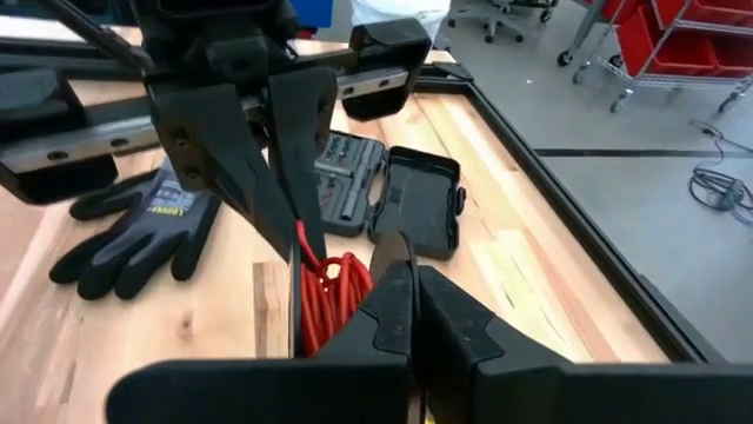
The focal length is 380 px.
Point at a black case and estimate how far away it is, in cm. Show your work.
Location: (417, 210)
Edge pixels: (382, 193), (459, 213)
Size in the image = √((459 - 382)² + (213 - 193)²) = 80 px
Real size ≈ 8.8 cm
Depth = focal length · real size / size in the image = 380 · 8.8 / 80 = 41.8 cm
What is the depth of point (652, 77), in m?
2.598
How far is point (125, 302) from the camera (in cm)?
29.6
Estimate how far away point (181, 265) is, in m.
0.313
